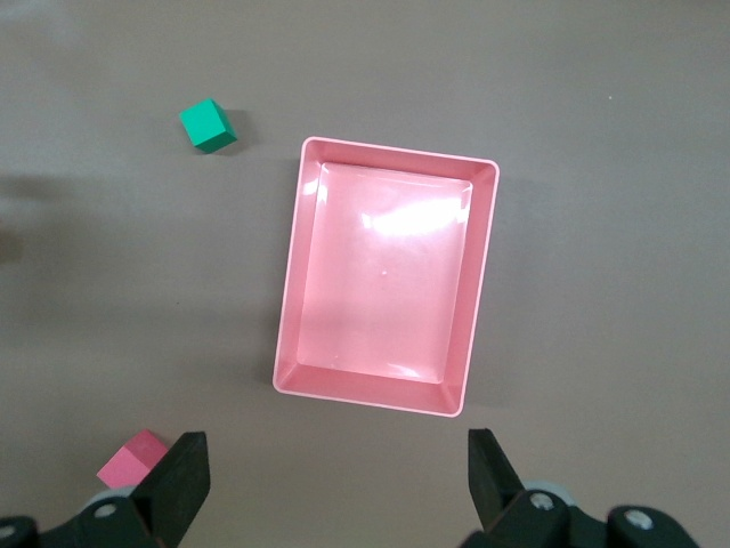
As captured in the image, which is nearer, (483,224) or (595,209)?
(483,224)

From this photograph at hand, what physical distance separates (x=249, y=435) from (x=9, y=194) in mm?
506

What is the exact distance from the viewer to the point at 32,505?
68.5cm

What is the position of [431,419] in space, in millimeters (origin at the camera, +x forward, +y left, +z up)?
(651, -95, -212)

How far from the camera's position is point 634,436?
642mm

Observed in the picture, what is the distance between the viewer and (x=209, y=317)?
2.145 ft

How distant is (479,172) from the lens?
1.862ft

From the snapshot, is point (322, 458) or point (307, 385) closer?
point (307, 385)

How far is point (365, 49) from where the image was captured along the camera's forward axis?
2.026 ft

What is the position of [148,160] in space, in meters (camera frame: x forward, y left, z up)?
(0.640, 0.319, 0.168)

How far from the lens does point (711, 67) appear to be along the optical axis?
0.602 metres

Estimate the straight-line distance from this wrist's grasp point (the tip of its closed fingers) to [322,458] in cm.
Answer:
54.6

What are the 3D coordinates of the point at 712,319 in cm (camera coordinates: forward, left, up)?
(62.6, -49.4, -6.2)

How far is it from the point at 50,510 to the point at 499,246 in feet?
2.621

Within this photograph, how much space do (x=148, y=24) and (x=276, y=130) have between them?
9.37 inches

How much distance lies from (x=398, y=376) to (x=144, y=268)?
1.340 feet

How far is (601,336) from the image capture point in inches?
24.94

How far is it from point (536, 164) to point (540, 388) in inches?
12.68

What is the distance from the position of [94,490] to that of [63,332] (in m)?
0.251

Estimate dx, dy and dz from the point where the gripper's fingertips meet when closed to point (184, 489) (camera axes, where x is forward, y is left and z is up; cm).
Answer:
(-3.4, 4.3, -0.3)

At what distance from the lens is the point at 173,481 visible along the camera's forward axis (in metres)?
0.122

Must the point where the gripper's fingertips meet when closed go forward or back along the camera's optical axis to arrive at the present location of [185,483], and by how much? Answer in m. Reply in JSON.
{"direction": "back", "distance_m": 0.033}

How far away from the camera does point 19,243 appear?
65.5 cm

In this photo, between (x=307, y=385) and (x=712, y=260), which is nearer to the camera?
(x=307, y=385)

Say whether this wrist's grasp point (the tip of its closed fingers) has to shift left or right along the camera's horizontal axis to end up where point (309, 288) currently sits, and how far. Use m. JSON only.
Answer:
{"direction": "left", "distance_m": 0.074}
